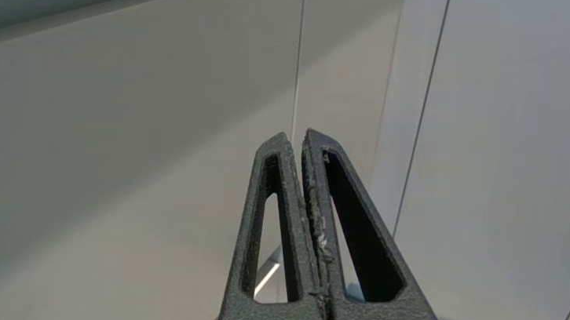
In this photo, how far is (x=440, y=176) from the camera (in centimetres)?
90.1

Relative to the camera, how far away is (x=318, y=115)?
0.59 m

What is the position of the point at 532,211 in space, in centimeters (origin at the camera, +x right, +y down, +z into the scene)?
(40.1, 8.5, 85.7)

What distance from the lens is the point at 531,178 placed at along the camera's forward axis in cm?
83.5

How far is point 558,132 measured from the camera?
0.79 m

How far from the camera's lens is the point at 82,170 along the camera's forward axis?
29.8 centimetres

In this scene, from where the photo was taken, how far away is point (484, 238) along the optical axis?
91.8 centimetres

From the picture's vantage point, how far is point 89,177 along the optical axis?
304 millimetres

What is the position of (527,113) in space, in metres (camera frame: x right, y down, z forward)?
(0.359, -0.069, 0.794)

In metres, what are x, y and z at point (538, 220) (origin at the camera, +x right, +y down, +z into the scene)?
(0.413, 0.100, 0.859)

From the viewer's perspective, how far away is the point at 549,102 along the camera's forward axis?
774mm

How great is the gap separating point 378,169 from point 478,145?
177 millimetres

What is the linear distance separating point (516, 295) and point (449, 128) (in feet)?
1.13

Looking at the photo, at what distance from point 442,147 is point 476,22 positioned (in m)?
0.21

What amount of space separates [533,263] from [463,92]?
1.089ft

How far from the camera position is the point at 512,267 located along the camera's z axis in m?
0.92

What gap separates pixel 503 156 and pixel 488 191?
6.9cm

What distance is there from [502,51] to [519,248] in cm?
34.5
